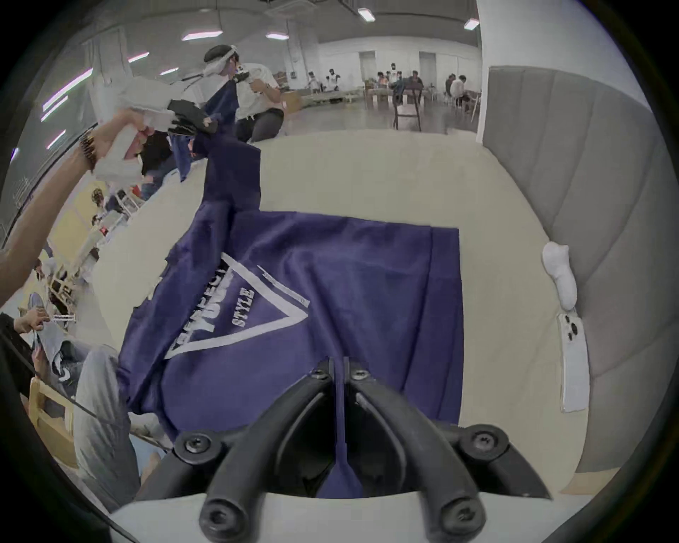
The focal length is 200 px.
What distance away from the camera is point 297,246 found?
335 mm

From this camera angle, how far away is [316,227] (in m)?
0.337

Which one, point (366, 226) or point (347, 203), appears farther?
point (347, 203)

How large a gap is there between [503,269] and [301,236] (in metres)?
0.347

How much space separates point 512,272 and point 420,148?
21.23 inches

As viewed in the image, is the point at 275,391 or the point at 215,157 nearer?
the point at 275,391

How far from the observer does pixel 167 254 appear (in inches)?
15.98

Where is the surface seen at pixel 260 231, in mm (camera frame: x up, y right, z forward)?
(74, -146, 347)

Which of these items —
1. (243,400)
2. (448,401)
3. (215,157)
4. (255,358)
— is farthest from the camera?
(215,157)

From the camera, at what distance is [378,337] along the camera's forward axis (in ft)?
0.749

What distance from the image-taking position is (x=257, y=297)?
0.292 metres

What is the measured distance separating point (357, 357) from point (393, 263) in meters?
0.143

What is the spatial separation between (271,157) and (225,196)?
44.1 centimetres

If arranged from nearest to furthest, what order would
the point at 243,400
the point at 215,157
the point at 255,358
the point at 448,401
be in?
the point at 448,401 < the point at 243,400 < the point at 255,358 < the point at 215,157

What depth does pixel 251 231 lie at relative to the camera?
1.140 ft

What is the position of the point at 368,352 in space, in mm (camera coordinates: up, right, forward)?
(-93, 33, 220)

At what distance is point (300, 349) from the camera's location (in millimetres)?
235

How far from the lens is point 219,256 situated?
32.9 centimetres

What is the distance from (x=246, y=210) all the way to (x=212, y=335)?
25.0cm

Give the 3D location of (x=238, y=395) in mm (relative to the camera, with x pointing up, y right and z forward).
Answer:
(-155, -128, 202)

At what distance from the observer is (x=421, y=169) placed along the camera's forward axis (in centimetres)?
47.2

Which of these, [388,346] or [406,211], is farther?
[406,211]

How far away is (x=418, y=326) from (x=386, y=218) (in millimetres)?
210
